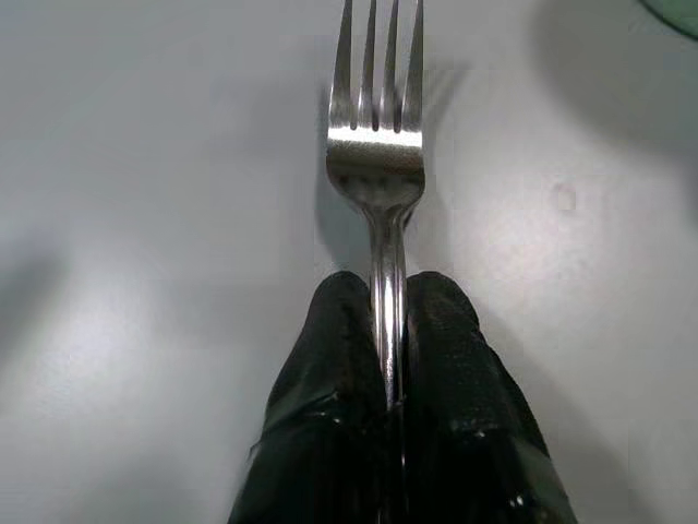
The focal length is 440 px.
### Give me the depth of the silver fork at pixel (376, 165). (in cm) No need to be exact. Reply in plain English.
From the viewpoint of this photo, the silver fork at pixel (376, 165) is 11 centimeters away.

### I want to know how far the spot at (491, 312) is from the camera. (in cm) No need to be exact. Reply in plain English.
In camera coordinates, the spot at (491, 312) has a depth of 11 centimeters.

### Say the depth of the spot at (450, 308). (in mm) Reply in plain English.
The estimated depth of the spot at (450, 308) from the camera is 80 millimeters.

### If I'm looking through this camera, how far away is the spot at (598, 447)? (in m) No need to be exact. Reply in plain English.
The depth of the spot at (598, 447) is 0.09 meters.

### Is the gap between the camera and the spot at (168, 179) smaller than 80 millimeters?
Nope

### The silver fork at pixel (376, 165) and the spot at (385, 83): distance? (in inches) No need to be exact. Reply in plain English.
Between the silver fork at pixel (376, 165) and the spot at (385, 83), the distance is 1 inch.

